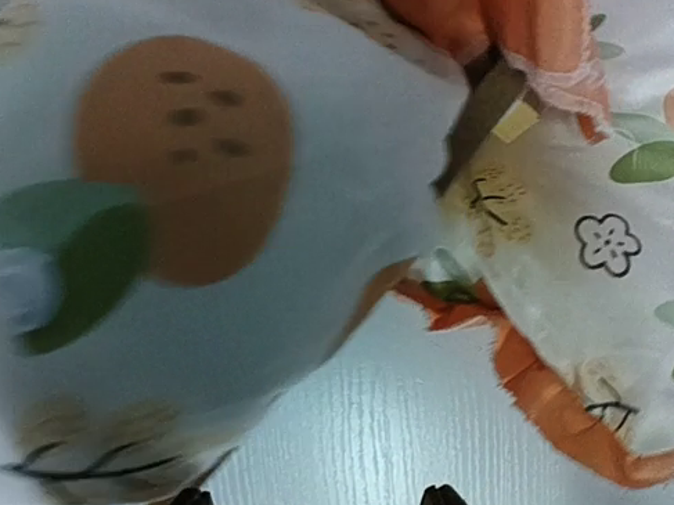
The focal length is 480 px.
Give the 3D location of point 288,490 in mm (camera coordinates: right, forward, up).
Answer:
(-24, 222, -122)

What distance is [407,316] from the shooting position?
218 millimetres

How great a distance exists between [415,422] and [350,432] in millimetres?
32

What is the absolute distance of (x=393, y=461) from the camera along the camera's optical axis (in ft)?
0.72

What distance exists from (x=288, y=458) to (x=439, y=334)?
0.10 m

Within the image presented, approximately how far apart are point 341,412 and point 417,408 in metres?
0.04

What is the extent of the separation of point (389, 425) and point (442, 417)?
2.6 cm

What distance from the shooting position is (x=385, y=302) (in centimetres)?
21.9

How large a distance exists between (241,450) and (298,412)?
0.04 meters

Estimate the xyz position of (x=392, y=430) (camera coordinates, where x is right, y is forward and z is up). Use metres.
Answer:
(0.027, 0.219, -0.086)

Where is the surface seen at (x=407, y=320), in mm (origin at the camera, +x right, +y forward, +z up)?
(33, 218, -31)

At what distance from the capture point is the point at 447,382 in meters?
0.22

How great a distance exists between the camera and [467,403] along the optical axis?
0.22m

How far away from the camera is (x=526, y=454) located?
216mm

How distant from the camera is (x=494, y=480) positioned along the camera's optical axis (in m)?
0.22

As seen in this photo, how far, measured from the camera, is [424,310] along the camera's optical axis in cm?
21.4

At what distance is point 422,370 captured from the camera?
8.59 inches
